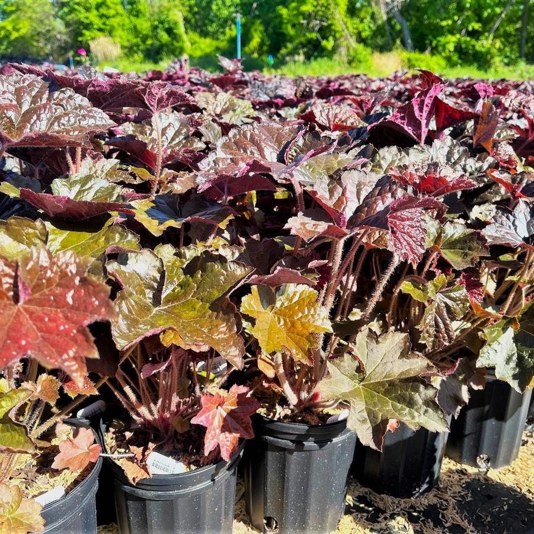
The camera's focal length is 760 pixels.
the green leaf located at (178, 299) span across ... 6 inches
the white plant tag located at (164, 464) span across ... 1 inch
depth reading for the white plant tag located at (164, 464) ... 38 inches
